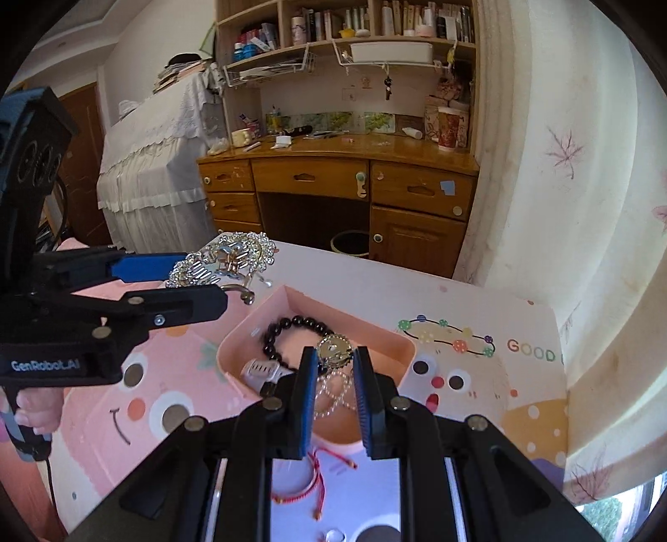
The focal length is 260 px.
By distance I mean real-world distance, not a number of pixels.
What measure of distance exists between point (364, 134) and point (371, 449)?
1241 millimetres

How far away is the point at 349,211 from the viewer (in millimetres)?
1245

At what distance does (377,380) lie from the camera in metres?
0.092

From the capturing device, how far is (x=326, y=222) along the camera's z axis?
1.361 metres

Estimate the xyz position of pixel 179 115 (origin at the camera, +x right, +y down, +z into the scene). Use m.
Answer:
(-0.784, -0.810, 0.964)

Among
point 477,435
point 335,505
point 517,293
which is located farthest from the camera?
point 517,293

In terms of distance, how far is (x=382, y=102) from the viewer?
105.8 cm

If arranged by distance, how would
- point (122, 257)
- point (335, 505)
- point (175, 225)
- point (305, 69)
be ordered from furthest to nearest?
point (175, 225), point (305, 69), point (335, 505), point (122, 257)

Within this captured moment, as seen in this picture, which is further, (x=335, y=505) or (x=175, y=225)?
(x=175, y=225)

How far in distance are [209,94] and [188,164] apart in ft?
1.308

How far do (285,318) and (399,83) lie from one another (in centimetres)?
121.8

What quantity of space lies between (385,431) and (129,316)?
101 millimetres

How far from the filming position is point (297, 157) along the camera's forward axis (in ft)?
2.796

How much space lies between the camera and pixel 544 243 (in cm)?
27.5

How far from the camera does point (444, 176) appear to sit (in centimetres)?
69.3

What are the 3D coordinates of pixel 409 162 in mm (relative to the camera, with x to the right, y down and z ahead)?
(230, -336, 715)

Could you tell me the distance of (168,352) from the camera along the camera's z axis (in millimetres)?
290

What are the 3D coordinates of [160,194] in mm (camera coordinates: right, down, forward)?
(-934, -431, 1119)

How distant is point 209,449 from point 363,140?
107.9 centimetres

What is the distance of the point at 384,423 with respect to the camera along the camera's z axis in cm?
7.0

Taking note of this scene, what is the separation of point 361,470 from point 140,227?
71.01 inches

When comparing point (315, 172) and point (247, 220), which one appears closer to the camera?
point (315, 172)

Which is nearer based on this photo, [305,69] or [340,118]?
[305,69]
